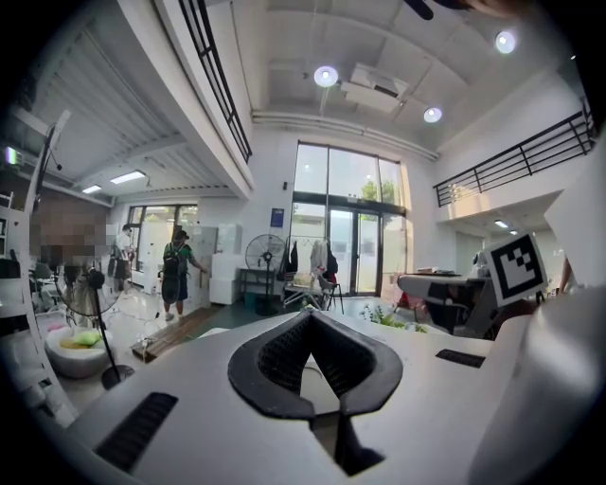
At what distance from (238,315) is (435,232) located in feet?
18.864

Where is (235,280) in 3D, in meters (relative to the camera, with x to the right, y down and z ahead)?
(-1.444, 0.785, 2.663)

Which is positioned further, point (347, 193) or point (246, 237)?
point (347, 193)

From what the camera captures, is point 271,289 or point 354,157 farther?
point 354,157

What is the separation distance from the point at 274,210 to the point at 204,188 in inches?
74.65

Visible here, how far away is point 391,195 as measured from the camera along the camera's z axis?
4.024 metres

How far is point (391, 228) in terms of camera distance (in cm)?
390.7

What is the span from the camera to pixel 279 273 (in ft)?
10.238

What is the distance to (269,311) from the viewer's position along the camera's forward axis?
238.8 centimetres

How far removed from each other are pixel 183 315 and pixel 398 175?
22.270 feet

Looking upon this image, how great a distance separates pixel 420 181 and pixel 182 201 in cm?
732.2

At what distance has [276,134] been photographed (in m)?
3.478

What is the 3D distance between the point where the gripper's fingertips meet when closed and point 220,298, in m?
3.102

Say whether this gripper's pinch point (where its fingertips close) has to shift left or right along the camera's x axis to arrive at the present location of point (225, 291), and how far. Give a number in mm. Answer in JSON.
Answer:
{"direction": "left", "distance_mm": 1585}

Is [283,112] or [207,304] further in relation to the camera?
[283,112]

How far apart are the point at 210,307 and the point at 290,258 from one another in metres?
2.006

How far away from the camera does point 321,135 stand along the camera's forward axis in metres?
3.592

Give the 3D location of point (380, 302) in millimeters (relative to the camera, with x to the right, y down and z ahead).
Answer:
(1777, 1478, 3121)

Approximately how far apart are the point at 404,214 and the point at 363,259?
2.059m

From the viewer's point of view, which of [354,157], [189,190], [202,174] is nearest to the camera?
[202,174]

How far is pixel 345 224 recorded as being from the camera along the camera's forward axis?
12.346 feet

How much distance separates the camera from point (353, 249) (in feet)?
12.249

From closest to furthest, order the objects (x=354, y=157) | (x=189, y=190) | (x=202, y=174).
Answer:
(x=202, y=174) → (x=189, y=190) → (x=354, y=157)

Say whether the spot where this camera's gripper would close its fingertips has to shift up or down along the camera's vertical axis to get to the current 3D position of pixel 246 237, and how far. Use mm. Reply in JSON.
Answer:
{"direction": "up", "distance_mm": 162}

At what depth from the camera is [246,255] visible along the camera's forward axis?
2950 millimetres

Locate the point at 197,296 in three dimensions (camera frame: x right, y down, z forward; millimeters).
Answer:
(-2336, 1175, 2515)

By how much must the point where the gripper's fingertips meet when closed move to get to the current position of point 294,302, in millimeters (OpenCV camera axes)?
(-263, 1234, 2787)
